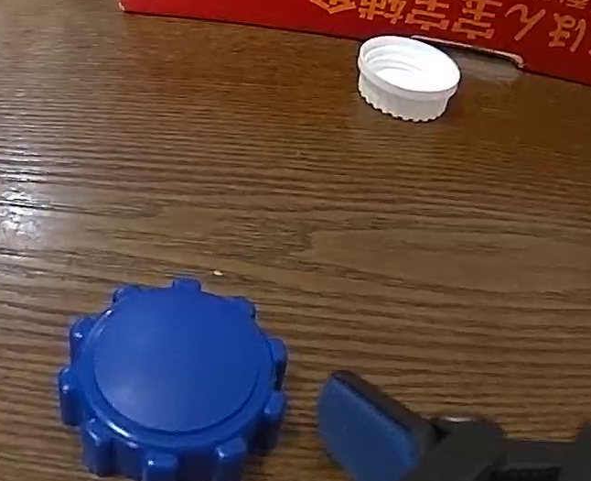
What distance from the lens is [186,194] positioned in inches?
8.46

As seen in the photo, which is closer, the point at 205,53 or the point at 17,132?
the point at 17,132

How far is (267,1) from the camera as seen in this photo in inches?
11.34

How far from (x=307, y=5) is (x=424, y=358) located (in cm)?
17.2

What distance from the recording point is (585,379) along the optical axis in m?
0.188

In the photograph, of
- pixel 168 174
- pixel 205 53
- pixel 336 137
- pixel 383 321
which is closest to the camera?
pixel 383 321

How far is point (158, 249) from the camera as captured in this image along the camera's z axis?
0.196 m

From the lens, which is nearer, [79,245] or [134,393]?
[134,393]

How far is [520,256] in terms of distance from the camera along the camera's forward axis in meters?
0.220

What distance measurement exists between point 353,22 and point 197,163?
0.380 ft

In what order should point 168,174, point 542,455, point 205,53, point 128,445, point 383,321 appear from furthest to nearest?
point 205,53 → point 168,174 → point 383,321 → point 128,445 → point 542,455

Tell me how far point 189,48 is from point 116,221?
0.356ft

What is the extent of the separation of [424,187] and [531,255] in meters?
0.044

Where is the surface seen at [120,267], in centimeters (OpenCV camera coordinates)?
(-4.9, 0.8, 18.8)

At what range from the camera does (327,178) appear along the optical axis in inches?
9.08

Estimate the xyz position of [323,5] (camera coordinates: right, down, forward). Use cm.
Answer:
(1.5, -10.2, 29.0)

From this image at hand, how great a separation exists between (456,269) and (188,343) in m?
0.095

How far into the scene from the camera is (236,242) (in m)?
0.203

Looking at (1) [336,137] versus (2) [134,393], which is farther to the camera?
(1) [336,137]

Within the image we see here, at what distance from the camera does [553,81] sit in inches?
12.23

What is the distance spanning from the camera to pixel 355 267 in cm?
20.4

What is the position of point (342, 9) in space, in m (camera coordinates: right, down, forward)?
(0.024, -0.100, 0.291)

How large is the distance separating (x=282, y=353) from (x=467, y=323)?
6.4 cm
